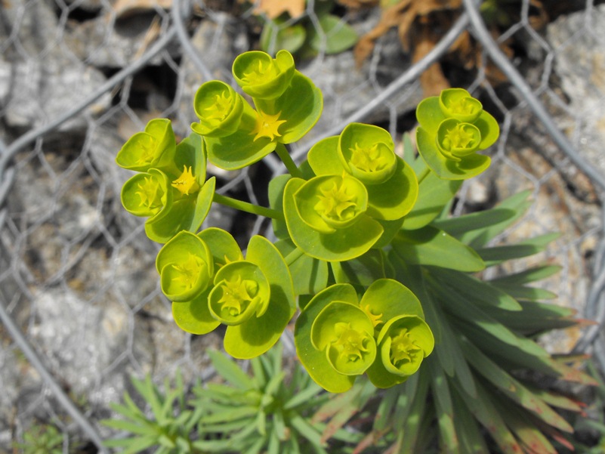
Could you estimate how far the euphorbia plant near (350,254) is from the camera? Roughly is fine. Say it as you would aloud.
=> Fifteen centimetres
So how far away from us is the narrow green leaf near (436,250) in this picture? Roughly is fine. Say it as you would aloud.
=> Eighteen centimetres
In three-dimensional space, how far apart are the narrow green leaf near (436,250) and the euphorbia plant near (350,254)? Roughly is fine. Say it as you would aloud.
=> Four centimetres
